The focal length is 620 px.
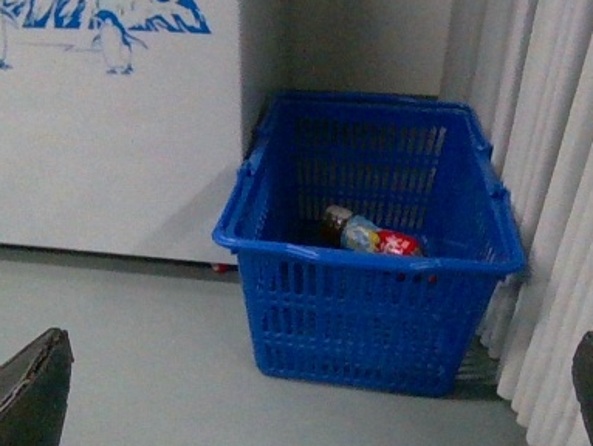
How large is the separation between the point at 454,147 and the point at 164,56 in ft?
1.528

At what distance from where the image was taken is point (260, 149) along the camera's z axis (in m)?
0.840

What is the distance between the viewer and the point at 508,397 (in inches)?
30.71

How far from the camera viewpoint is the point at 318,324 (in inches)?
30.08

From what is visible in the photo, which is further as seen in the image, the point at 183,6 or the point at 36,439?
the point at 183,6

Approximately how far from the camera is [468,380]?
0.813 meters

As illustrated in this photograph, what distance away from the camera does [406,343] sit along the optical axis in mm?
757

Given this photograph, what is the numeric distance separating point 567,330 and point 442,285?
0.434ft

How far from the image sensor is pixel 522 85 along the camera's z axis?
0.718 meters

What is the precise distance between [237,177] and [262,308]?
0.201 m

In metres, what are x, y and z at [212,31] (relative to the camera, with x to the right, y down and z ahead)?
(-0.103, -0.236, 0.753)

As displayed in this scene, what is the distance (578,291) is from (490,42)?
43.1 cm

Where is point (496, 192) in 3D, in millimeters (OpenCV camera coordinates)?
(240, -36, 753)

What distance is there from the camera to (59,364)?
9.2 cm

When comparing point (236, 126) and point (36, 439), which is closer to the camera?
point (36, 439)

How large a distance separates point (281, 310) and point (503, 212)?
0.286 meters

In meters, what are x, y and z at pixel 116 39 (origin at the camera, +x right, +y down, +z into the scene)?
(-0.227, -0.232, 0.764)

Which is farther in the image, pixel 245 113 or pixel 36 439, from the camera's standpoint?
pixel 245 113

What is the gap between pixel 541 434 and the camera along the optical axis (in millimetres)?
697

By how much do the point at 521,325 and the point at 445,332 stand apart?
88 mm

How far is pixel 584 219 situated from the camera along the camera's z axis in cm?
57.9
